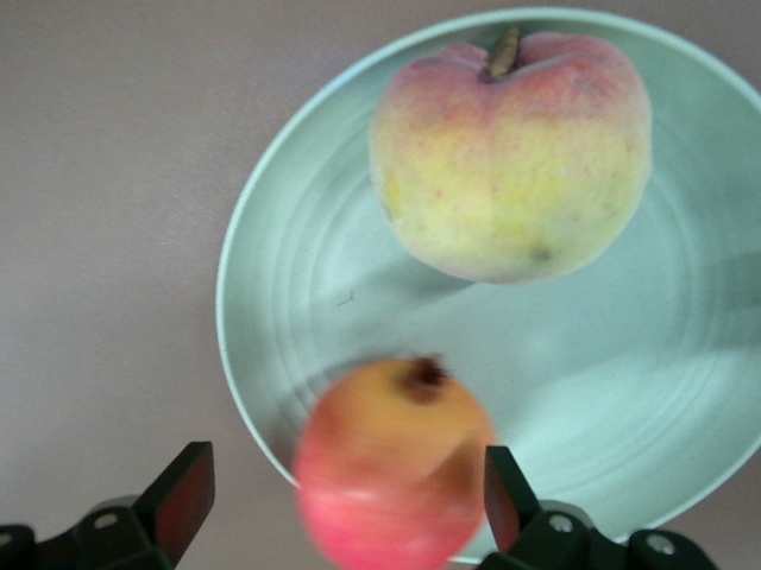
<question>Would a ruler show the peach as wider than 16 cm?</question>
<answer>No.</answer>
